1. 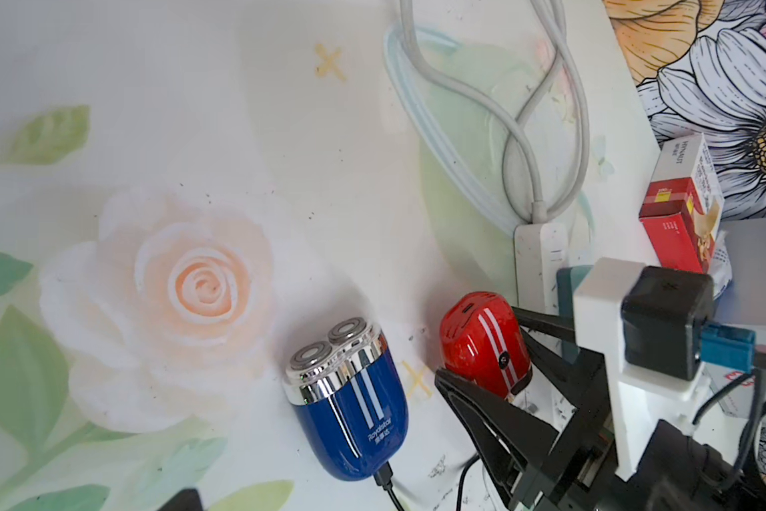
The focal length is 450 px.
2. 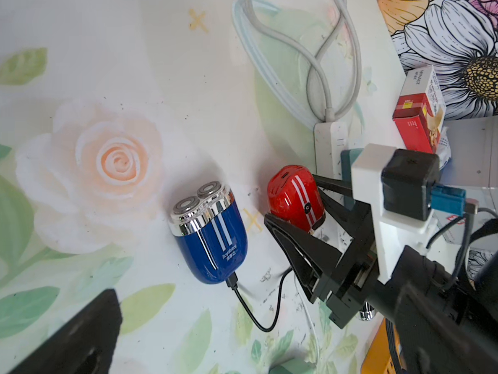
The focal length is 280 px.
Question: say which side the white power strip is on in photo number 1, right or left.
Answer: right

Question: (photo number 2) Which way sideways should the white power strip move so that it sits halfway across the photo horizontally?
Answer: left

